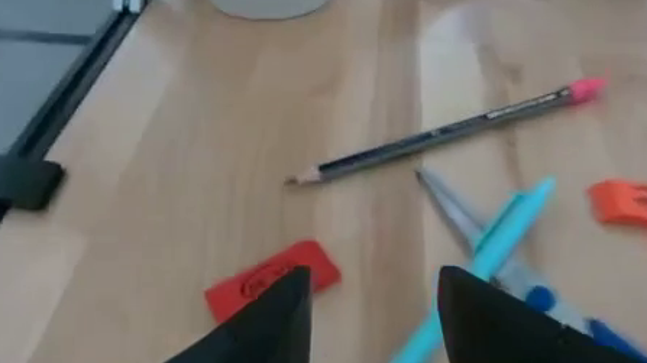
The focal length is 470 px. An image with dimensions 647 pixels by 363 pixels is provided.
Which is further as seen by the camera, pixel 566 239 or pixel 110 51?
pixel 110 51

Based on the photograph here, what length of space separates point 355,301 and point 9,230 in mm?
152

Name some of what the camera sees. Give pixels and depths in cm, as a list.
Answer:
- teal pen (413,356): 15.6 cm
- grey pencil (445,132): 23.0 cm

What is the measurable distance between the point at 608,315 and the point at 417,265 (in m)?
0.073

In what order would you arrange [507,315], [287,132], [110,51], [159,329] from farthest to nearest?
[110,51] → [287,132] → [159,329] → [507,315]

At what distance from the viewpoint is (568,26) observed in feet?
0.984

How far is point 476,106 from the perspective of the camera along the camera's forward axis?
25.0 cm

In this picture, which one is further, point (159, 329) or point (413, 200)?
point (413, 200)

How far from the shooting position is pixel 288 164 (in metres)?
0.224

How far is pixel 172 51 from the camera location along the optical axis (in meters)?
0.288

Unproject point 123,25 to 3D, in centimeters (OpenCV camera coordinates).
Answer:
(-12.9, -10.1, 30.7)

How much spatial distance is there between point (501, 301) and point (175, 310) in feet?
0.428

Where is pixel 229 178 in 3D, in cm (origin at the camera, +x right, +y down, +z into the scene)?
(-4.4, -0.1, 21.9)

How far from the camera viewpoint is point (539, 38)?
29.1 centimetres

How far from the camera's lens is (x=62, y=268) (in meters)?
0.188

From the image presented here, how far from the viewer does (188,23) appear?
0.308 m

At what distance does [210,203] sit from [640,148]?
0.209 metres

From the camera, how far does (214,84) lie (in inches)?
10.46
